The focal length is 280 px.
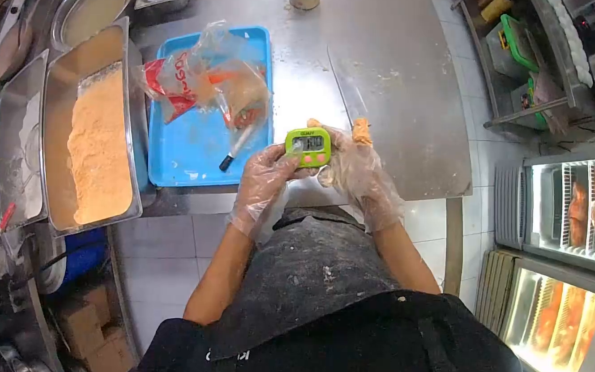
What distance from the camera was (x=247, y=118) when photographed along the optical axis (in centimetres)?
64.9

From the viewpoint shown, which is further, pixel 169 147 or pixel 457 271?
pixel 457 271

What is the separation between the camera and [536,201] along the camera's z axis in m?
1.13

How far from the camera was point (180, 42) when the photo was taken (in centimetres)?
61.8

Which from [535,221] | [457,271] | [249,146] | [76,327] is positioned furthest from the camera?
[457,271]

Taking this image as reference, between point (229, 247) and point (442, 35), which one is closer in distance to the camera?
point (229, 247)

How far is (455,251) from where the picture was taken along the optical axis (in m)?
1.44

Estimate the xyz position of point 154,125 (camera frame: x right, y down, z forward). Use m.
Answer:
(-0.351, -0.155, 0.605)

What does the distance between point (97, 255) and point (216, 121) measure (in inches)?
42.56

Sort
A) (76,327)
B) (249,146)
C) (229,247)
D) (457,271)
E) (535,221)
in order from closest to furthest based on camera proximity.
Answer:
(229,247), (249,146), (76,327), (535,221), (457,271)

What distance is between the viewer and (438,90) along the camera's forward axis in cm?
67.0

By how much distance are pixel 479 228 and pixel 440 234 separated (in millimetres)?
291

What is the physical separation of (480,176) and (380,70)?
1.28 m

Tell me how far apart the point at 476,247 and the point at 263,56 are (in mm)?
1633

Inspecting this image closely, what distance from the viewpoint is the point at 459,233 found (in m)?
1.48

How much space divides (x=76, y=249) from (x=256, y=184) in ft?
3.79

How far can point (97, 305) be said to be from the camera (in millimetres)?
1041

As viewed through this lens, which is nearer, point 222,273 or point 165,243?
point 222,273

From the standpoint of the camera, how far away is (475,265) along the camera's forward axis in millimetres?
1462

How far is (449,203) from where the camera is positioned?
58.10 inches

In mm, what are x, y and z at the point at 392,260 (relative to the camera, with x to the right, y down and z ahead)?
(152, 117, 408)

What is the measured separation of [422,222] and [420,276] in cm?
127.5

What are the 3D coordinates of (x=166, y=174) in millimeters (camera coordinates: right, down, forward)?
(-320, -31, 619)
